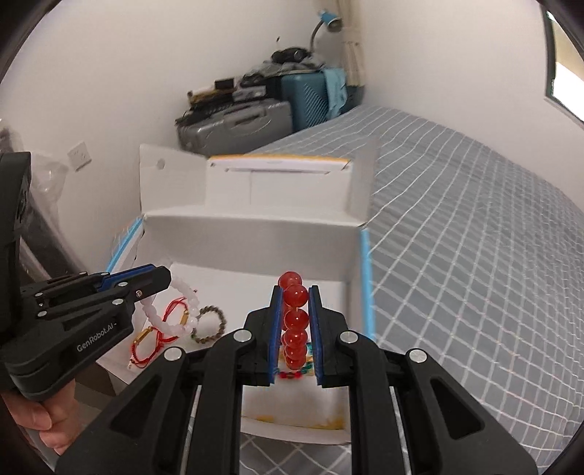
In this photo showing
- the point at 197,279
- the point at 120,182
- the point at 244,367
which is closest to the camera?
the point at 244,367

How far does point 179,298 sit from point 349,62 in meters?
1.187

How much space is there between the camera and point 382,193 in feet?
1.766

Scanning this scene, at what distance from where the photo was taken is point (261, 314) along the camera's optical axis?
0.306ft

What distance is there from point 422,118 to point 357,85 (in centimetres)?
36.7

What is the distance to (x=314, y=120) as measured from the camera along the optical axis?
0.932 m

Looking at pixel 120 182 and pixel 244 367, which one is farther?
pixel 120 182

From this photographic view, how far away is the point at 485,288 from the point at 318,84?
988 millimetres

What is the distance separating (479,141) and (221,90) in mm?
1172

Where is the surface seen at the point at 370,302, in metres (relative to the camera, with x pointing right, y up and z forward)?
(0.067, -0.059, 0.194)

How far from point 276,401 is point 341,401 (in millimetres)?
80

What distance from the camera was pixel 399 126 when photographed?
850 mm

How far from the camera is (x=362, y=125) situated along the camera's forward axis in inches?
35.14

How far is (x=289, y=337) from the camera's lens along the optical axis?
0.394 ft

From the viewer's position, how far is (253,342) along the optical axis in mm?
72

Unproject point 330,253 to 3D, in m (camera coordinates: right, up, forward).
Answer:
(0.043, -0.020, 0.299)

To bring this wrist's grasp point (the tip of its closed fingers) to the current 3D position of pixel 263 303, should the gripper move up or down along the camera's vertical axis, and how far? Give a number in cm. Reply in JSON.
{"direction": "down", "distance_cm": 6.0}

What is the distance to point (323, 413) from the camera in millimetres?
208

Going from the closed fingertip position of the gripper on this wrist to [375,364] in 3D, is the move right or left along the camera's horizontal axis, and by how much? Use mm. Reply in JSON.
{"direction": "right", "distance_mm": 23}

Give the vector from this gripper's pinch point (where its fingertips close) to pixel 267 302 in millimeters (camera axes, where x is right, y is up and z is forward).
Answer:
(-47, -59, 194)

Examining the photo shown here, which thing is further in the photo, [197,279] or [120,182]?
[120,182]

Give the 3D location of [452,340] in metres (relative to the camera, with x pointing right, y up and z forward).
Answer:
(0.231, -0.153, 0.254)

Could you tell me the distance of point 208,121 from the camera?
677mm

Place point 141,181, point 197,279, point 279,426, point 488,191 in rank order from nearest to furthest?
point 279,426, point 141,181, point 197,279, point 488,191

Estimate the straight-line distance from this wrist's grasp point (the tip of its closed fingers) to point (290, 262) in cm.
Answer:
19.7

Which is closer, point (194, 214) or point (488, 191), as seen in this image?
point (194, 214)

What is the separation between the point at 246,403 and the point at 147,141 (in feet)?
3.096
